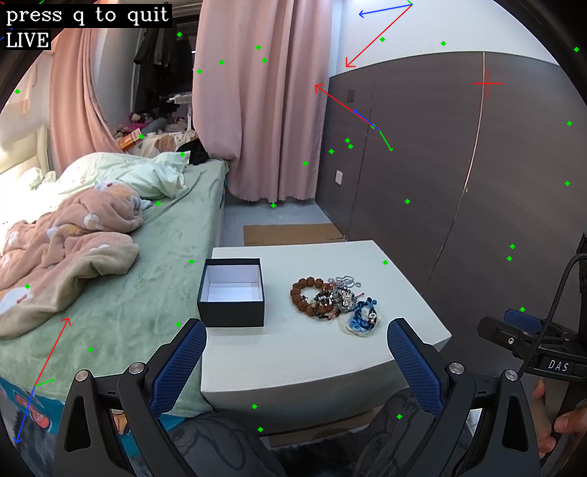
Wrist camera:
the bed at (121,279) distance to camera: 393 millimeters
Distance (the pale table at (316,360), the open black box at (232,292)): 201 millimeters
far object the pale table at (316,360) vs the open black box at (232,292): the open black box
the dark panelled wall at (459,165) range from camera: 598 millimeters
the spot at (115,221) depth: 449 millimeters
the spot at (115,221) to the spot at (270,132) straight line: 1411 millimeters
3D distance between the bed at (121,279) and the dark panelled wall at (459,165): 1057 millimeters
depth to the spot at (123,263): 392 millimeters
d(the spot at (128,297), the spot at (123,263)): 86 millimeters
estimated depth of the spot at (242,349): 317 millimeters
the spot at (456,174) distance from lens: 619 millimeters
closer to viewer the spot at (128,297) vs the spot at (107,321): the spot at (107,321)
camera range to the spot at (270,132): 1539 millimeters
